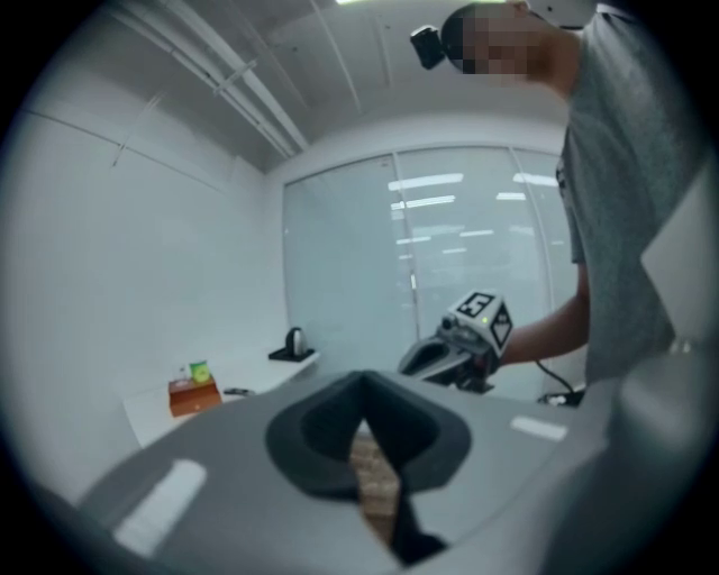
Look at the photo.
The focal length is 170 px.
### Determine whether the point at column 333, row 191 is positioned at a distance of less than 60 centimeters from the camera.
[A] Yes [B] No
[B] No

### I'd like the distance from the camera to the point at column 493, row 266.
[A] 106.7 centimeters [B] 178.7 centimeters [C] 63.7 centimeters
[A] 106.7 centimeters

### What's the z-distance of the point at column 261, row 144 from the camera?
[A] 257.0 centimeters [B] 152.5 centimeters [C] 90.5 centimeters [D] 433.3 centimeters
[B] 152.5 centimeters

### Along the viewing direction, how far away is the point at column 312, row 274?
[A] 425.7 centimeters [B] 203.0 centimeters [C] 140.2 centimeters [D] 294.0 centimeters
[C] 140.2 centimeters

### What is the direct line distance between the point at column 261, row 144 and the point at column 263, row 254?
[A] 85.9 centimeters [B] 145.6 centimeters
[B] 145.6 centimeters

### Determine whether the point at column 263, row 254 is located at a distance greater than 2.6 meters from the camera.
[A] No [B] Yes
[A] No

